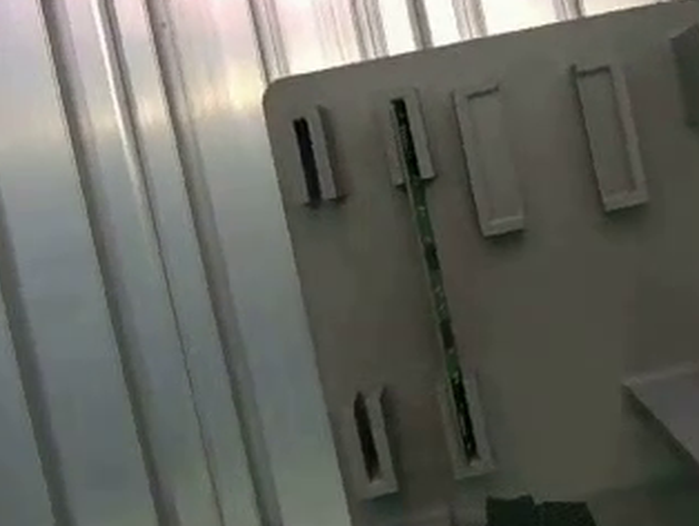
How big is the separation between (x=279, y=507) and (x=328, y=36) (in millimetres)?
187

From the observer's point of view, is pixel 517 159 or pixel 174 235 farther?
pixel 174 235

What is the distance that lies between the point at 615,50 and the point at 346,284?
0.138 metres

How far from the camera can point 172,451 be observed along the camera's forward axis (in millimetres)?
368

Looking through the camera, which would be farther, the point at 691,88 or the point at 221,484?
the point at 221,484

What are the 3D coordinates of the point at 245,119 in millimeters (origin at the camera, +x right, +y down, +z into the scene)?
(-40, -57, 353)

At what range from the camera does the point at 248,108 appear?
353mm

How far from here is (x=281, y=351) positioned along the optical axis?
0.359 metres

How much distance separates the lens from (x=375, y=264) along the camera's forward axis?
1.131 feet

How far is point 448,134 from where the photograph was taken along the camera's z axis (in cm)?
33.5

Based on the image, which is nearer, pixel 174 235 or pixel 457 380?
pixel 457 380

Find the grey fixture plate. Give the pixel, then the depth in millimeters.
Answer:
(635,293), 335 millimeters

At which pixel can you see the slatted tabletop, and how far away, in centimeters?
(58, 317), 36.8 centimeters

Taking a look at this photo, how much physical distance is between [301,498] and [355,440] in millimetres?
49

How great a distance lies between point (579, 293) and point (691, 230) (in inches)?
1.97

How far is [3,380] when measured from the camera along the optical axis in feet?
1.221

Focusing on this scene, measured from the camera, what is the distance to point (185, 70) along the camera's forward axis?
354 mm

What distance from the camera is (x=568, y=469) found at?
345 millimetres

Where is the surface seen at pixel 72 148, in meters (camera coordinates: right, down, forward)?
(-0.108, -0.046, 0.362)
